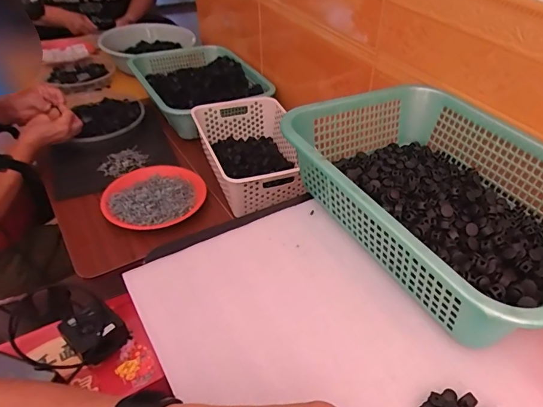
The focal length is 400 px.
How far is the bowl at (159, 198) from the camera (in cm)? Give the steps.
Edge pixels: (100, 208), (206, 187)
True size ≈ 22.7 cm
Size in pixels = √((206 − 100)² + (208 − 187)²) = 108 px
Distance = focal length × true size ÷ size in pixels = 400 × 22.7 ÷ 108 = 84.1 cm
